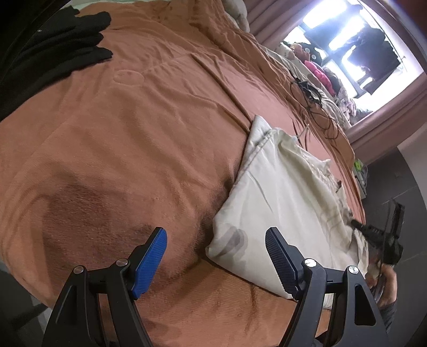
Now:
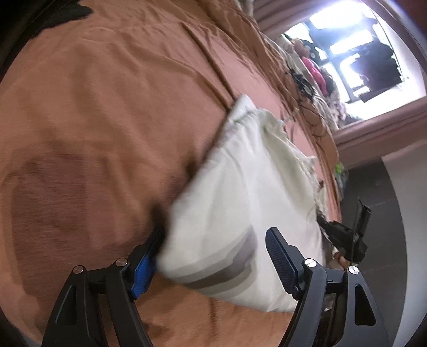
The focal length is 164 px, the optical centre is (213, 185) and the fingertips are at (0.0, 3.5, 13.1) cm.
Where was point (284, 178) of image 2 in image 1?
[302, 187]
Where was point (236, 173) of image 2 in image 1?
[258, 191]
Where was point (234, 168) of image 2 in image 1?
[256, 187]
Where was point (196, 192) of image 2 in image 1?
[231, 206]
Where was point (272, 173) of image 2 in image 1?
[289, 182]
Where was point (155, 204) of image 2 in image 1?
[206, 214]
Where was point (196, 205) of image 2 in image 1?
[230, 215]
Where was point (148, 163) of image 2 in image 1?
[198, 182]
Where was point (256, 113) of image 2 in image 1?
[271, 133]
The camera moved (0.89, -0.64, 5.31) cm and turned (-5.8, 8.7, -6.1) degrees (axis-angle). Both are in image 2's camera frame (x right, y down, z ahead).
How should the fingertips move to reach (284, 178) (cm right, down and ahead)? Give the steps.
Same point in image 1: (302, 187)
Lens distortion: too large to triangulate
Estimated depth ≈ 23.9 cm
Right of the camera ≈ 11.1 cm
Down from the camera ≈ -1.0 cm
Offset = (right, down, depth) - fingertips = (11.1, -1.0, 23.9) - (0.0, 3.5, 13.1) = (11.1, -4.5, 10.8) cm
Between the fingers? no
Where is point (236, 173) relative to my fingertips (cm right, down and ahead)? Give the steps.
Same point in image 1: (258, 191)
Lens distortion: small
Corrected for the turn = (258, 191) rotated by (5.8, -8.7, 6.1) degrees = (232, 178)
Disparity in y = 178 - 173 = 5 px, too small to triangulate
Estimated depth ≈ 15.0 cm
Right of the camera = (x - centre x) * depth / focal length = (236 - 213) * 15.0 / 164 = 2.1 cm
Down from the camera = (y - centre y) * depth / focal length = (173 - 185) * 15.0 / 164 = -1.1 cm
Offset = (right, down, depth) - fingertips = (2.1, -1.1, 15.0) - (0.0, 3.5, 13.1) = (2.1, -4.6, 1.9) cm
Between the fingers? no
